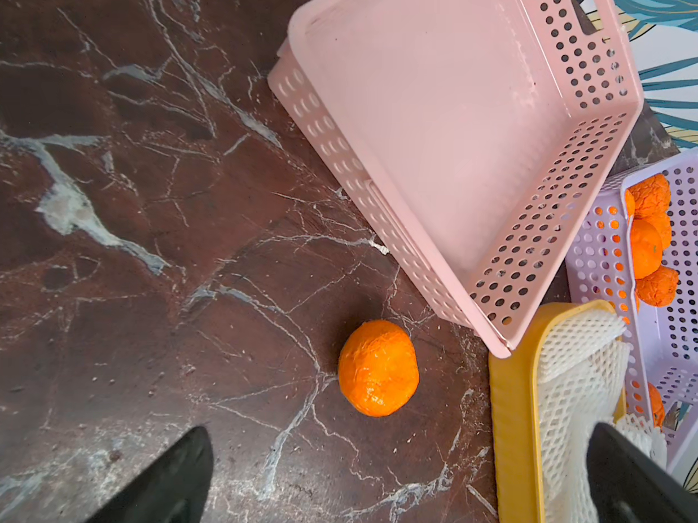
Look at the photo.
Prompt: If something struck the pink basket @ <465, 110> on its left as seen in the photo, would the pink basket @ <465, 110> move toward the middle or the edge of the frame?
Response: the edge

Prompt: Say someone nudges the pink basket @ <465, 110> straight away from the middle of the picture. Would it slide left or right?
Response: right

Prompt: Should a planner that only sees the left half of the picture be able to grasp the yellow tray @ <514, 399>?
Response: no

